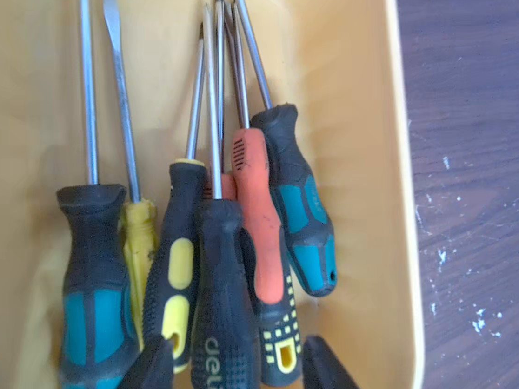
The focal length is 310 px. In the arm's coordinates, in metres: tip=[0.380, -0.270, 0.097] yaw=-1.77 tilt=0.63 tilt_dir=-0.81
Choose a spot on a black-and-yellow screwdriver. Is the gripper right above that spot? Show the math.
Black-and-yellow screwdriver: at (172, 285)
Spot straight below the gripper: (210, 311)
Offset right in the picture ≈ -0.011 m
Offset up in the picture ≈ 0.006 m
Picture right, in the arm's axes = (cos(yaw), sin(yaw)) = (cos(-1.77), sin(-1.77)) = (-0.198, -0.980)
Picture up, in the arm's axes = (-sin(yaw), cos(yaw)) = (0.980, -0.198)
Move = offset right × picture right + offset up × picture up = -0.011 × (-0.198, -0.980) + 0.006 × (0.980, -0.198) = (0.008, 0.010) m
New position = tip + move = (0.380, -0.270) + (0.008, 0.010) = (0.388, -0.260) m
Length of the move = √(0.008² + 0.010²) = 0.013 m
Lined up (within 0.02 m)? 0.013 < 0.02, so yes
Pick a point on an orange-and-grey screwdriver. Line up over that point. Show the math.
Orange-and-grey screwdriver: at (271, 281)
Spot straight below the gripper: (210, 311)
Offset right in the picture ≈ 0.028 m
Offset up in the picture ≈ 0.005 m
Picture right, in the arm's axes = (cos(yaw), sin(yaw)) = (cos(-1.77), sin(-1.77)) = (-0.198, -0.980)
Picture up, in the arm's axes = (-sin(yaw), cos(yaw)) = (0.980, -0.198)
Move = offset right × picture right + offset up × picture up = 0.028 × (-0.198, -0.980) + 0.005 × (0.980, -0.198) = (-0.001, -0.028) m
New position = tip + move = (0.380, -0.270) + (-0.001, -0.028) = (0.379, -0.298) m
Length of the move = √((-0.001)² + (-0.028)²) = 0.028 m
Lined up before the move (within 0.02 m)? 0.028 ≥ 0.02, so no
